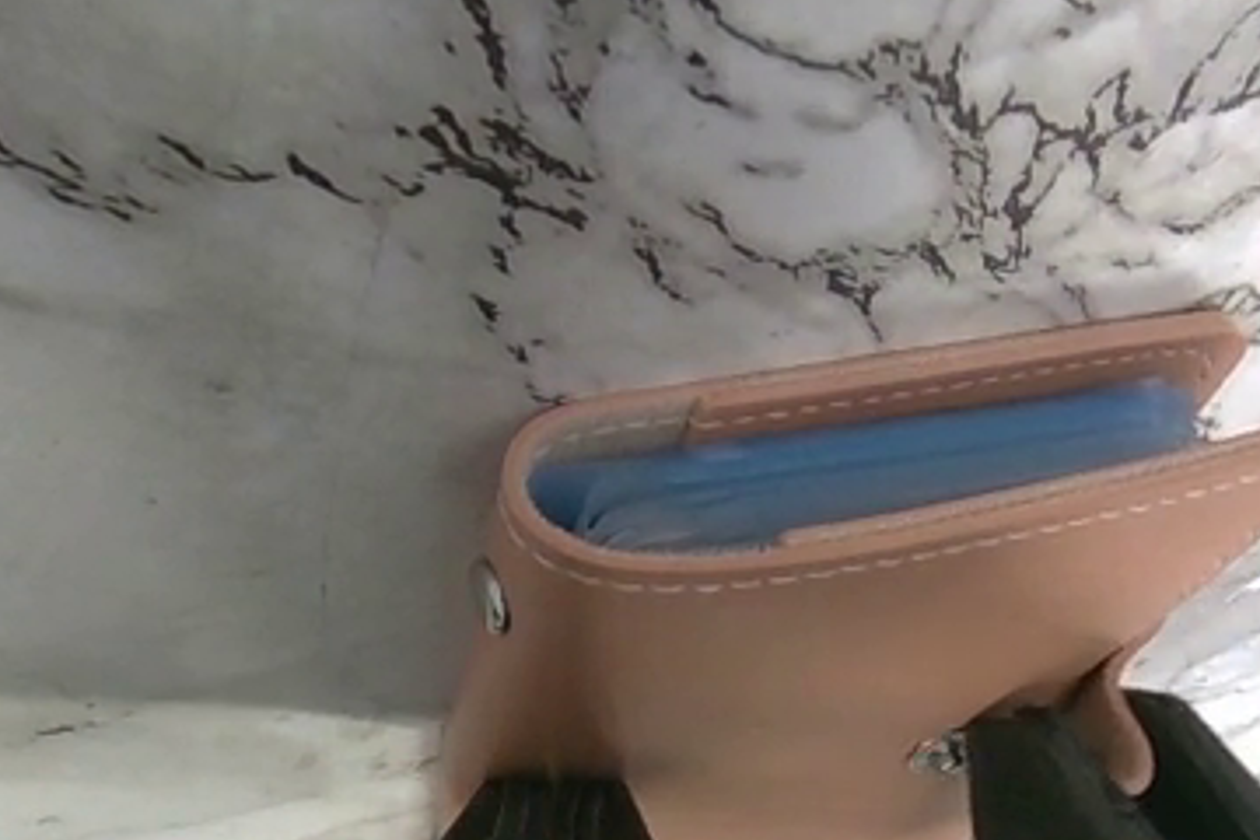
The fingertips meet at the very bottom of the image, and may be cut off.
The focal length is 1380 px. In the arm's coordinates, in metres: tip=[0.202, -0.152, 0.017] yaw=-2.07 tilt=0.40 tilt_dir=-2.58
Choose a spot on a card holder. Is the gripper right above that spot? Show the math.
Card holder: pixel (771, 684)
Going straight down, the gripper lands at: (519, 707)
Gap right in the image ≈ 0.020 m
Gap up in the image ≈ 0.027 m
Image right, in the arm's axes = (cos(yaw), sin(yaw)) = (cos(-2.07), sin(-2.07)) = (-0.479, -0.878)
Image up, in the arm's axes = (-sin(yaw), cos(yaw)) = (0.878, -0.479)
Move = gap right × image right + gap up × image up = 0.020 × (-0.479, -0.878) + 0.027 × (0.878, -0.479) = (0.014, -0.030) m
New position = tip + move = (0.202, -0.152) + (0.014, -0.030) = (0.216, -0.182) m
Length of the move = √(0.014² + (-0.030)²) = 0.033 m
Lined up (within 0.02 m)? 0.033 ≥ 0.02, so no
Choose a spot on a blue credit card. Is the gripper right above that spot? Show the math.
Blue credit card: pixel (740, 491)
Going straight down, the gripper lands at: (519, 707)
Gap right in the image ≈ 0.019 m
Gap up in the image ≈ 0.044 m
Image right, in the arm's axes = (cos(yaw), sin(yaw)) = (cos(-2.07), sin(-2.07)) = (-0.479, -0.878)
Image up, in the arm's axes = (-sin(yaw), cos(yaw)) = (0.878, -0.479)
Move = gap right × image right + gap up × image up = 0.019 × (-0.479, -0.878) + 0.044 × (0.878, -0.479) = (0.030, -0.038) m
New position = tip + move = (0.202, -0.152) + (0.030, -0.038) = (0.232, -0.190) m
Length of the move = √(0.030² + (-0.038)²) = 0.048 m
Lined up (within 0.02 m)? 0.048 ≥ 0.02, so no
